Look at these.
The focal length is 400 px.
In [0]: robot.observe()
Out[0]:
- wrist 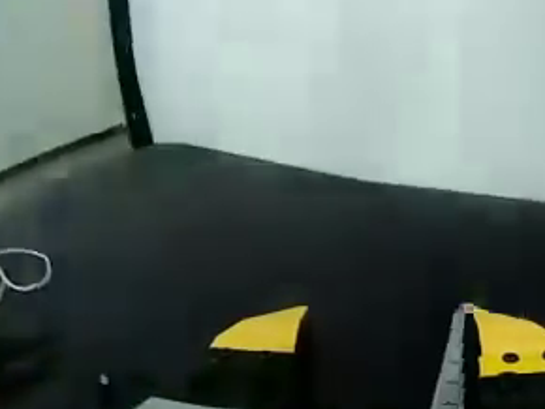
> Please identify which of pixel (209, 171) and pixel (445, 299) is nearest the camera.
pixel (445, 299)
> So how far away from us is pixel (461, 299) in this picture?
30 cm
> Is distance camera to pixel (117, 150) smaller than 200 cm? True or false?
true
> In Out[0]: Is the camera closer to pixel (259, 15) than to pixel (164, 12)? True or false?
true
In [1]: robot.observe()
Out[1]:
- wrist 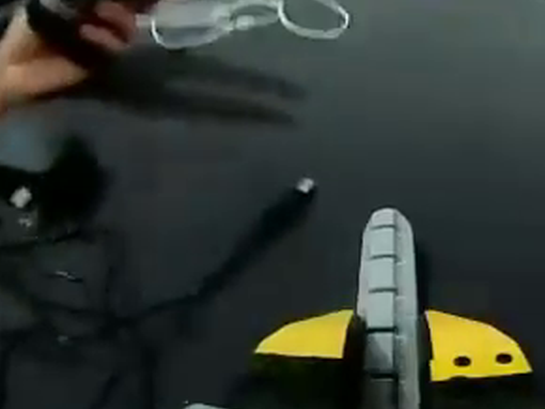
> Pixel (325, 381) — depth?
8 cm
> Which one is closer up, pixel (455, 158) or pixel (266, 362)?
pixel (266, 362)
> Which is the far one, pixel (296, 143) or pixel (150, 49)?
pixel (150, 49)
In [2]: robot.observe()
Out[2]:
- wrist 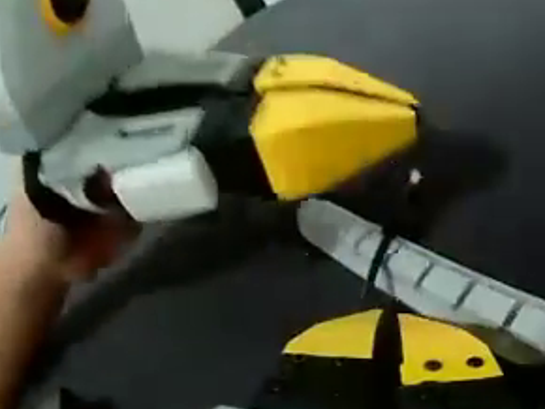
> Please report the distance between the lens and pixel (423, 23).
29 cm
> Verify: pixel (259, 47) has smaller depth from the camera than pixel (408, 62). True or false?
false
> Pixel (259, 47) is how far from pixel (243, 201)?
35 cm
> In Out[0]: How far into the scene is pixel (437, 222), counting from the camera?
41 cm
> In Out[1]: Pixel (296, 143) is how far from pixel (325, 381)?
17 cm
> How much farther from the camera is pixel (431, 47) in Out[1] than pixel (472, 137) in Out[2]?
17 cm
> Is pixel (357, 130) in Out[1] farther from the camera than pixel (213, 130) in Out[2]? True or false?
true
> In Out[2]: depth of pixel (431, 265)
12 cm
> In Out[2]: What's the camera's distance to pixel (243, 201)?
25 cm
